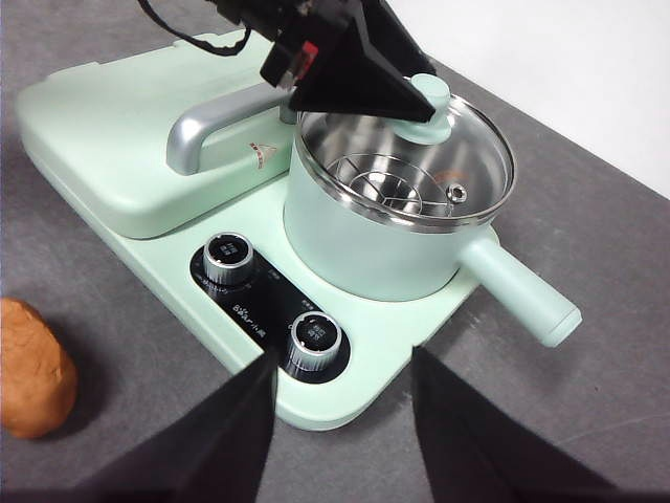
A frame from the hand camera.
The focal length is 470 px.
How far apart sideways are the gripper tips and the small steamer located at (366, 241), and in what direction? Right by 15 millimeters.
How far apart sideways are the gripper tips and the potato located at (31, 367), and in what direction? Left by 183 millimeters.
Compute the distance along the gripper's forward axis from the finger tips to the potato located at (31, 367). Around 129 millimeters.
How far does the TCP still need to travel forward to reach the level of the small steamer located at (366, 241)? Around 181 millimeters.
